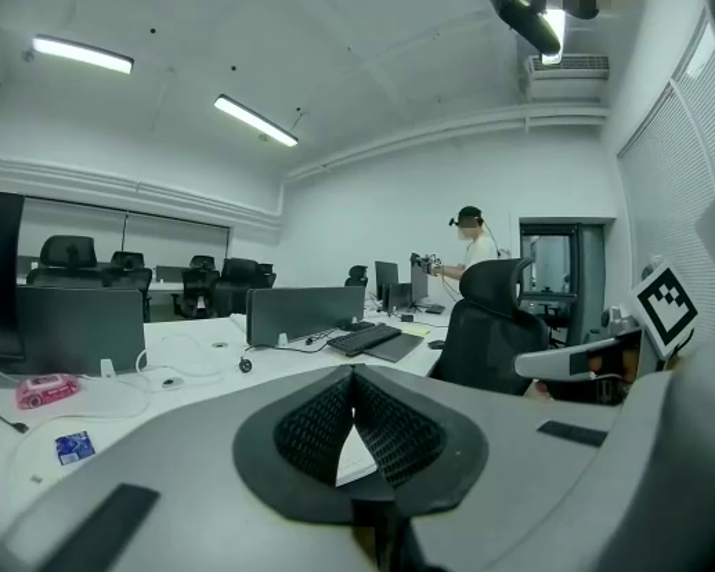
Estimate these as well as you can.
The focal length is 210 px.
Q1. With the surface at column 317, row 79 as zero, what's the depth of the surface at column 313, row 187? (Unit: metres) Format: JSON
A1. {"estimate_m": 1.69}

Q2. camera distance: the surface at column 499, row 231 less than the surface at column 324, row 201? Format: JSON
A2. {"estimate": true}

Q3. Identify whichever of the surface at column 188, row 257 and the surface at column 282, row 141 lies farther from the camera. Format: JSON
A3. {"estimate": "surface at column 188, row 257"}

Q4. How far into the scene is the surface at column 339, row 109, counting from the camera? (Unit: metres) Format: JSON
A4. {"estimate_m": 2.36}

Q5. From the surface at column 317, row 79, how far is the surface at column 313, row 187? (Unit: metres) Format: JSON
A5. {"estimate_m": 1.87}

